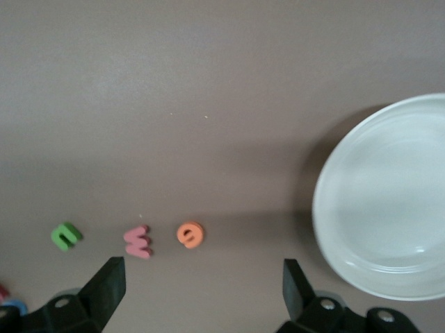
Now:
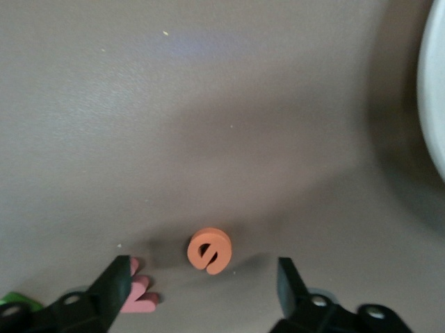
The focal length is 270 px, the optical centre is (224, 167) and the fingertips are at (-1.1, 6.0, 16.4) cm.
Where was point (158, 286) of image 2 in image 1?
[153, 245]
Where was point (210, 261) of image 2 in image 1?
[188, 240]
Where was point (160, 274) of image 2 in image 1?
[157, 238]
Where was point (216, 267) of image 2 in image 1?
[191, 244]
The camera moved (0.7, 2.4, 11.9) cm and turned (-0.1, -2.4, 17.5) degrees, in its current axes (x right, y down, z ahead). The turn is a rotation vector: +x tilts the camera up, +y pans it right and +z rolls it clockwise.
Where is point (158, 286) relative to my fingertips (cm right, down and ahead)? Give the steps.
Match in image 1: (153, 245)
Lens distortion: small
Corrected for the turn = (153, 245) rotated by (0.1, 2.4, -17.5) degrees = (191, 260)
Parallax in x = 191 - 158 = 33 px
Pixels from centre = 191 - 224 = -33 px
Depth = (focal length · move right - pixels from centre · move ahead) / parallax = (270 · 0.7 - (-33) · 11.9) / 33 = (189 - (-392.7)) / 33 = 581.7 / 33 = 17.6 cm
Right of the camera = (x - centre x) · depth / focal length = (158 - 224) · 17.6 / 270 = -4.3 cm
Down from the camera = (y - centre y) · depth / focal length = (286 - 167) · 17.6 / 270 = 7.8 cm
From the fingertips = (right, down, depth) - fingertips = (-4.3, 7.8, 17.6) - (-1.1, 6.0, 16.4) = (-3.2, 1.8, 1.2) cm
If I closed now, would that point be between the fingertips? no
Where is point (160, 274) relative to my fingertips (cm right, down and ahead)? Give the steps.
Match in image 1: (157, 238)
Lens distortion: small
Corrected for the turn = (157, 238) rotated by (0.1, 2.4, -17.5) degrees = (193, 252)
Parallax in x = 193 - 160 = 33 px
Pixels from centre = 193 - 224 = -31 px
Depth = (focal length · move right - pixels from centre · move ahead) / parallax = (270 · 0.7 - (-31) · 11.9) / 33 = (189 - (-368.9)) / 33 = 557.9 / 33 = 16.9 cm
Right of the camera = (x - centre x) · depth / focal length = (160 - 224) · 16.9 / 270 = -4.0 cm
Down from the camera = (y - centre y) · depth / focal length = (274 - 167) · 16.9 / 270 = 6.7 cm
From the fingertips = (right, down, depth) - fingertips = (-4.0, 6.7, 16.9) - (-1.1, 6.0, 16.4) = (-2.9, 0.7, 0.5) cm
If I closed now, would that point be between the fingertips? maybe
